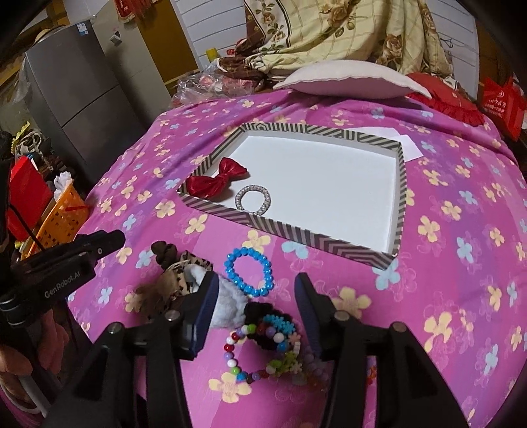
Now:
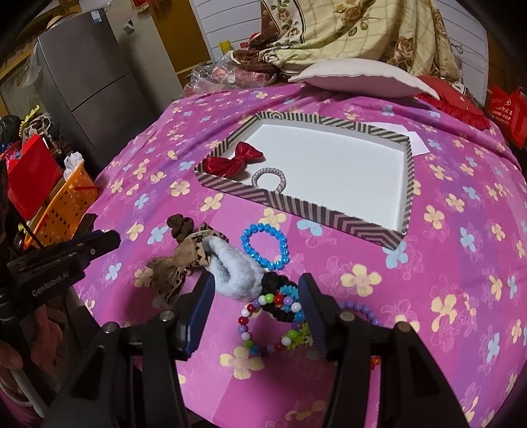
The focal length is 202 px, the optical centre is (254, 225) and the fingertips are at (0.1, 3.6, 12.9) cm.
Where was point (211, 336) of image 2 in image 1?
[200, 363]
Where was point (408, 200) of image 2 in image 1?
[400, 215]
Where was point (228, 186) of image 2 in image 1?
[211, 207]
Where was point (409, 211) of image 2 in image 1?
[401, 228]
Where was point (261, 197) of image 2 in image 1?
[244, 219]
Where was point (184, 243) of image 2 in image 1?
[166, 272]
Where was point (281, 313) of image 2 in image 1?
[264, 342]
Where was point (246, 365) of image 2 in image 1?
[234, 390]
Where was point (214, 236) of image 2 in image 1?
[196, 265]
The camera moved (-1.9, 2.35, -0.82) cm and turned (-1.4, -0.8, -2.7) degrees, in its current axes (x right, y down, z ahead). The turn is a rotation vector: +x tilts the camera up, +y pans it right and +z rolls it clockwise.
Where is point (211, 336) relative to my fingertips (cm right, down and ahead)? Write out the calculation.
Match in image 1: (200, 363)
Lens distortion: too large to triangulate
Depth by eye ≈ 19.7 cm
Right of the camera ≈ -4.7 cm
Down from the camera ≈ 12.4 cm
Offset = (right, down, depth) − fingertips = (-4.7, 12.4, 19.7) − (0.1, 3.6, 12.9) = (-4.8, 8.8, 6.8) cm
Is that point where the fingertips would close? no
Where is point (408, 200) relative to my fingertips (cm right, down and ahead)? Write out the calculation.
Match in image 1: (400, 215)
Lens distortion: too large to triangulate
Depth by eye ≈ 20.0 cm
Right of the camera ≈ 19.6 cm
Down from the camera ≈ -3.2 cm
Offset = (right, down, depth) − fingertips = (19.6, -3.2, 20.0) − (0.1, 3.6, 12.9) = (19.5, -6.8, 7.1) cm
Is that point where the fingertips would close? no
